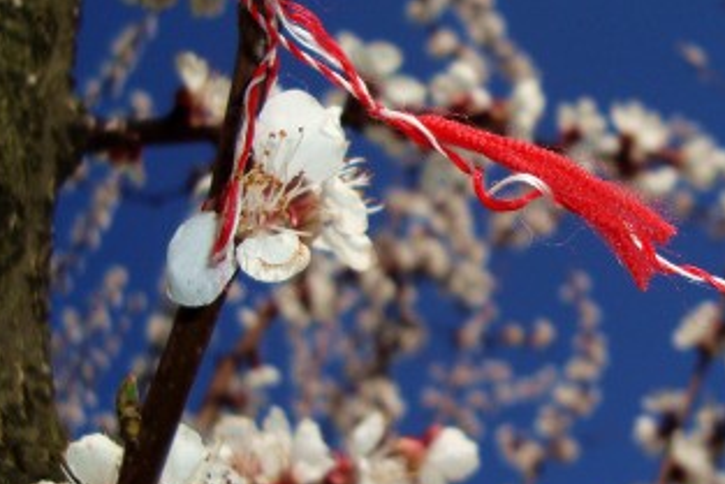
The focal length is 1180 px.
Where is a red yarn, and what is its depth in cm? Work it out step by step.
Location: (566, 193)
Endpoints: (425, 114), (663, 244)
Span in the image = sqrt((663 - 425)^2 + (244 - 114)^2) = 271 px
True span ≈ 3.2 cm
Distance = focal length * true span / span in the image = 1180 * 3.2 / 271 = 13.9 cm
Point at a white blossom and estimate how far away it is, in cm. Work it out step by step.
Location: (276, 207)
Endpoints: (184, 304), (343, 135)
Span in the image = sqrt((343 - 184)^2 + (304 - 135)^2) = 232 px
True span ≈ 2.9 cm
Distance = focal length * true span / span in the image = 1180 * 2.9 / 232 = 14.8 cm
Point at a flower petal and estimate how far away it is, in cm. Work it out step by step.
Location: (299, 137)
Endpoints: (262, 112), (341, 167)
Span in the image = sqrt((341 - 262)^2 + (167 - 112)^2) = 96 px
True span ≈ 1.2 cm
Distance = focal length * true span / span in the image = 1180 * 1.2 / 96 = 14.8 cm
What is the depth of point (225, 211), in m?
0.14
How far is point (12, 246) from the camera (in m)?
0.18
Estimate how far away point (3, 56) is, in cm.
18.5
